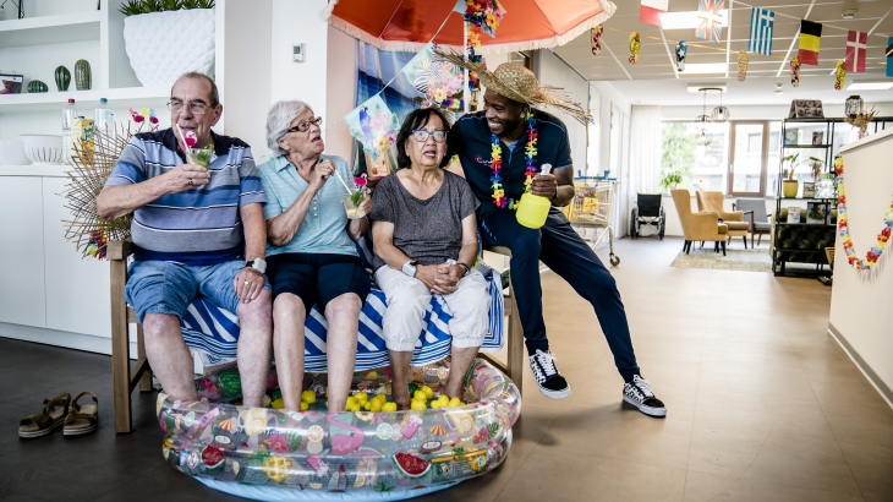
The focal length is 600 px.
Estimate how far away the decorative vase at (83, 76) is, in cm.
334.4
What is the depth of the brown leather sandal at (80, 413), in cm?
213.7
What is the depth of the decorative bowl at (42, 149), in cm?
325.8
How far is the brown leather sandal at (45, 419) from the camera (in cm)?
212.9
